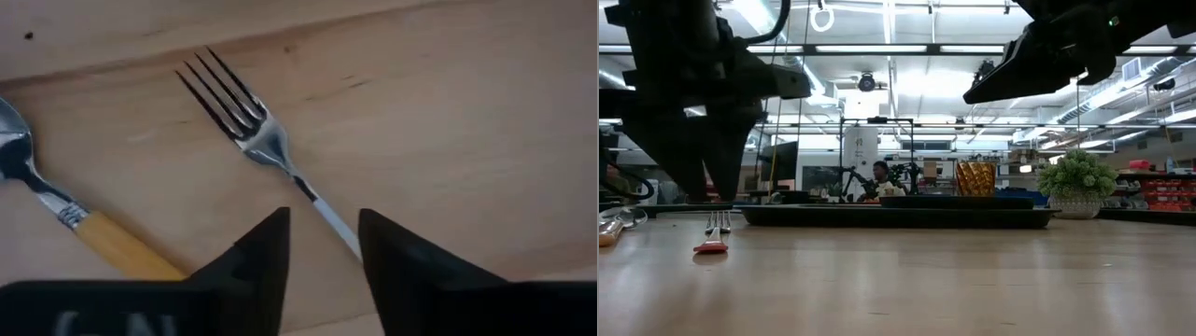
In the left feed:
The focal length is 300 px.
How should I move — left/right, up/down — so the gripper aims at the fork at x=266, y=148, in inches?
1.0 in to the left, then 0.6 in up
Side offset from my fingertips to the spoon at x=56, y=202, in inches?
4.8 in to the left
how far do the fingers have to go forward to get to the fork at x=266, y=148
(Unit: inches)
1.7 in
